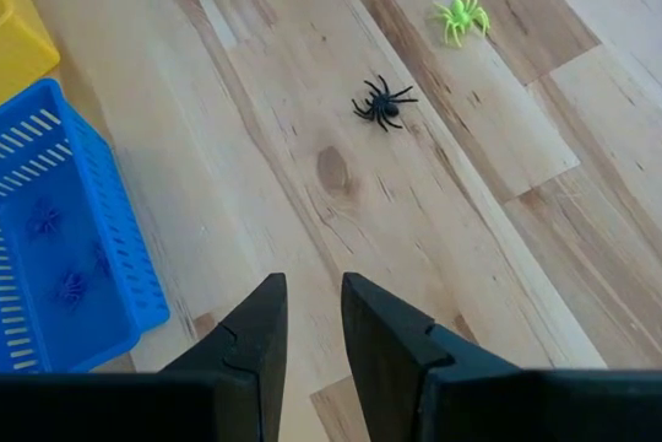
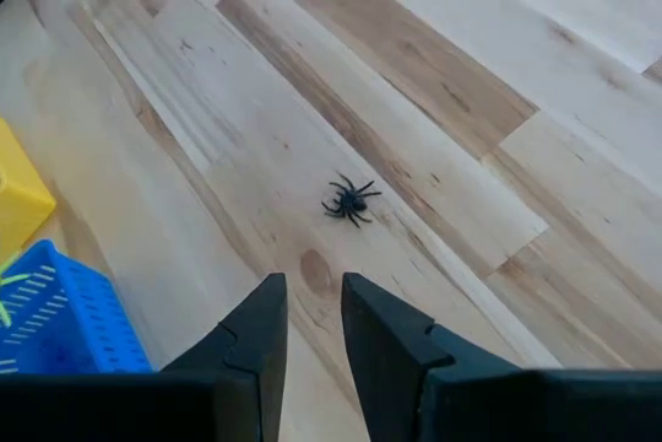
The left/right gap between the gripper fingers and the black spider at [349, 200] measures 0.030 meters to the right.
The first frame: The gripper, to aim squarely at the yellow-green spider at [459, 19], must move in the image up.
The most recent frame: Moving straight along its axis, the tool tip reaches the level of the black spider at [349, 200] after 0.132 meters.
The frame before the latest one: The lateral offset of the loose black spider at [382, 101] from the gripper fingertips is 0.047 meters to the right.
